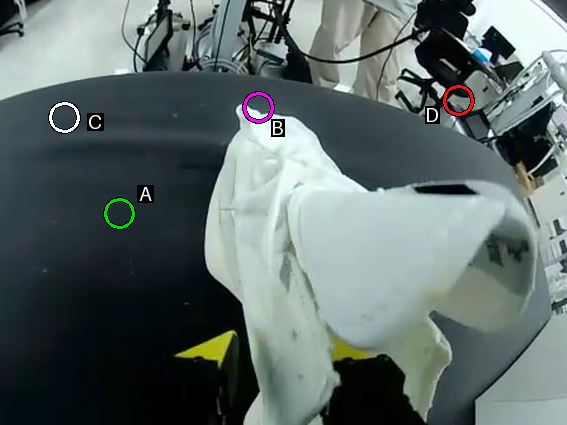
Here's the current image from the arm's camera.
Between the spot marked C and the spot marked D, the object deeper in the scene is the spot marked D.
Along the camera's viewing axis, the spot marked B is 10.2 inches out.
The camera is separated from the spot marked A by 6.7 inches.
